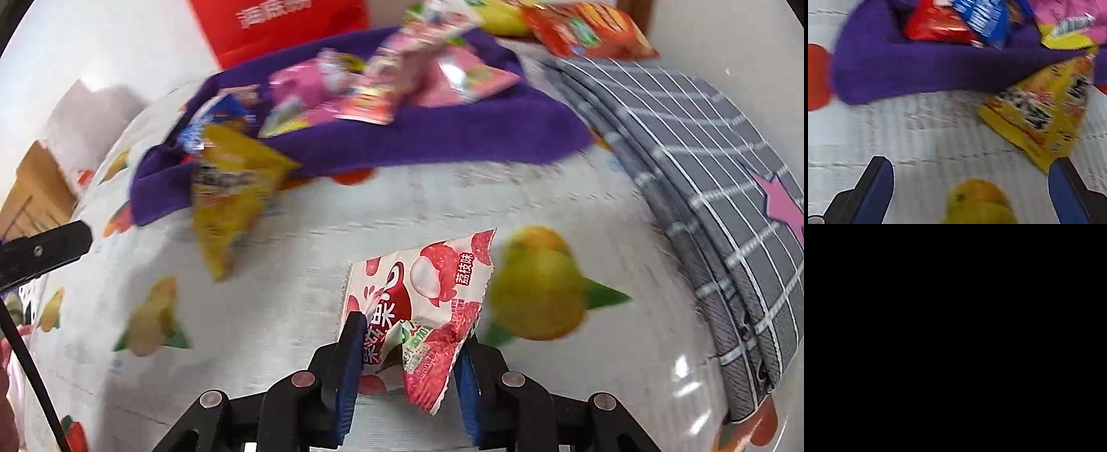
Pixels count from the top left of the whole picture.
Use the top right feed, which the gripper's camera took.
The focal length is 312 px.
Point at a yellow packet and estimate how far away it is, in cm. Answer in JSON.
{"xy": [1047, 112], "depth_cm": 19.2}
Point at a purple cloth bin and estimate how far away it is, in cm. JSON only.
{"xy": [926, 66], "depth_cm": 19.1}
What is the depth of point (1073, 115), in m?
0.19
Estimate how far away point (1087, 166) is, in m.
0.21
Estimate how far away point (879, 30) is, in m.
0.18
